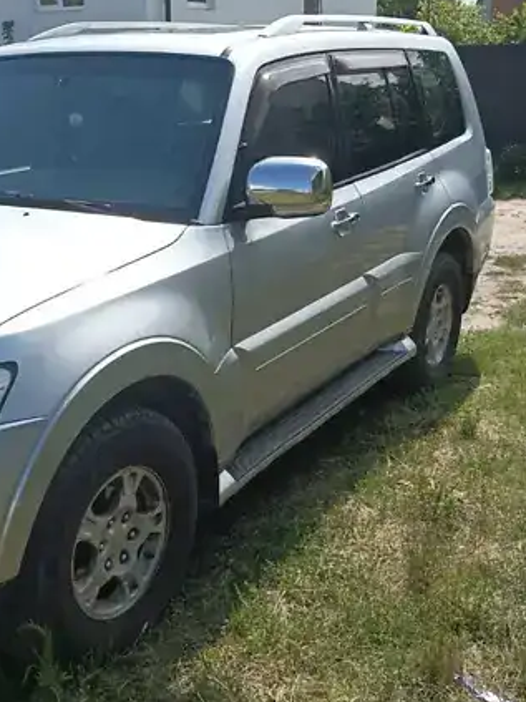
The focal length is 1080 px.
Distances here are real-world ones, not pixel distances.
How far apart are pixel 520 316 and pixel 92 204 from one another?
4733 millimetres

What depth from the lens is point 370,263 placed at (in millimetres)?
4738

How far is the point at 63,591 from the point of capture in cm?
285

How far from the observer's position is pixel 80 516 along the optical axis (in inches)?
112

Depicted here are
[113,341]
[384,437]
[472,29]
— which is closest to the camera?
[113,341]

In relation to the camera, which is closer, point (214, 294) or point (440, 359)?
point (214, 294)

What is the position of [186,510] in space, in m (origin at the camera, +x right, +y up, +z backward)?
(-0.24, -0.50, -3.35)

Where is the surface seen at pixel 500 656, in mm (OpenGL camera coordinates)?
(703, -906, -3230)

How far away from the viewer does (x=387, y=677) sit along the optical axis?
309 centimetres

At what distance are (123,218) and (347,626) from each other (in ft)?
4.83

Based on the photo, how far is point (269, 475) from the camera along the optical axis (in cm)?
468

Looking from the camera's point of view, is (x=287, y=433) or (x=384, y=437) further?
(x=384, y=437)

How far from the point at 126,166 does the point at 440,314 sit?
2.66 metres

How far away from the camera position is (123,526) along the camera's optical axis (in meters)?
3.13

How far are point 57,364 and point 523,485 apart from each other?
2.43 meters

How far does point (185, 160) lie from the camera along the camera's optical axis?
366 cm

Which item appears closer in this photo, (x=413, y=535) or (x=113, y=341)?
(x=113, y=341)

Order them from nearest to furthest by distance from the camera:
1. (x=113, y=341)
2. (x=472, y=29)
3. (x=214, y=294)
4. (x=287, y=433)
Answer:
1. (x=113, y=341)
2. (x=214, y=294)
3. (x=287, y=433)
4. (x=472, y=29)

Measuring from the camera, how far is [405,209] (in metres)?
5.10

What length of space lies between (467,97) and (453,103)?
21 centimetres

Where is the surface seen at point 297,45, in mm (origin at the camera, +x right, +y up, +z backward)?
(138, 1212, -4297)

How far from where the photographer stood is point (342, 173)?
453 cm

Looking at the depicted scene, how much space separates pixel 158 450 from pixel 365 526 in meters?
1.24
